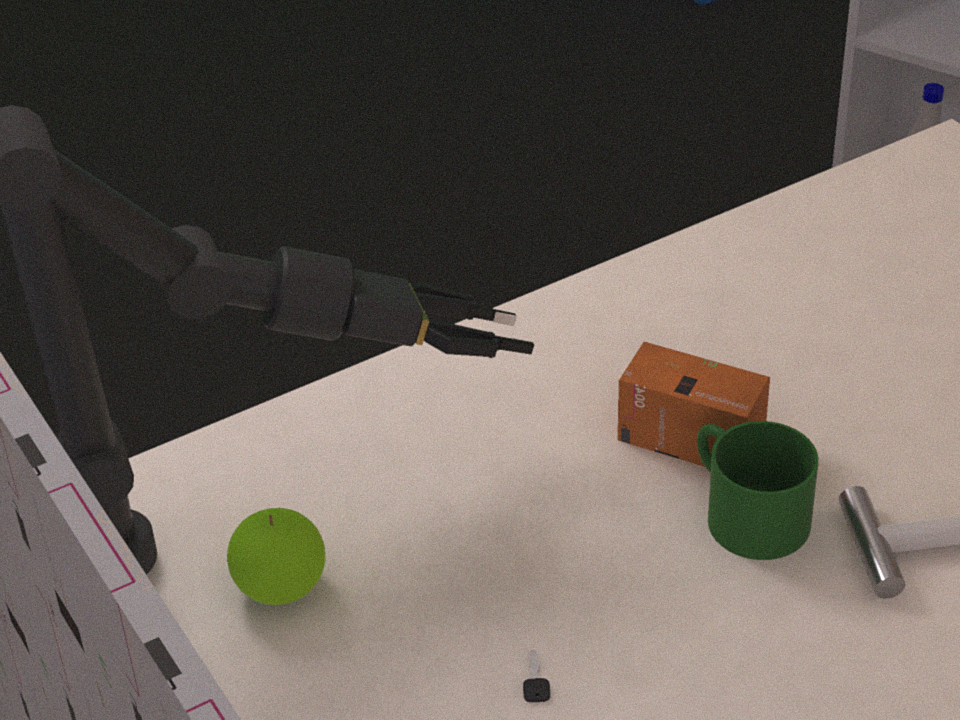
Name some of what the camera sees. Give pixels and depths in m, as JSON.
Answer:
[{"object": "box", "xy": [684, 400], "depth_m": 1.721}, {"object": "hammer", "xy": [890, 539], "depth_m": 1.656}]

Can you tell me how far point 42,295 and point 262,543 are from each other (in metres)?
0.287

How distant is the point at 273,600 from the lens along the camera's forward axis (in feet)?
5.315

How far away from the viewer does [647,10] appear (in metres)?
4.130

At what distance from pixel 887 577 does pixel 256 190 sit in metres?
2.256

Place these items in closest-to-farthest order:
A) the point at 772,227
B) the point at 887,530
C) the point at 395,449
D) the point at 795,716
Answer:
the point at 795,716, the point at 887,530, the point at 395,449, the point at 772,227

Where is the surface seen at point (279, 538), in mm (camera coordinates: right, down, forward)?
(-167, 149, 1607)

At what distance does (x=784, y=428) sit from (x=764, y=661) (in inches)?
8.41

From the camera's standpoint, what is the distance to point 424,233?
3558 millimetres

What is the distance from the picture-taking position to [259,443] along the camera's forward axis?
180.5 centimetres

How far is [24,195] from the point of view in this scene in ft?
4.589

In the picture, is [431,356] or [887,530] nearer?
[887,530]

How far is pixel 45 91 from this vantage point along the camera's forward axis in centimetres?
396.5

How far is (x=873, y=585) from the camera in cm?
162.7

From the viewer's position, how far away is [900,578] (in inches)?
63.77

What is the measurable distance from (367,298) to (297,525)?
0.656ft

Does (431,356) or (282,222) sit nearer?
(431,356)

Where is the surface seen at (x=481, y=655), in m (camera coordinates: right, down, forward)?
(0.001, 0.246, 1.602)
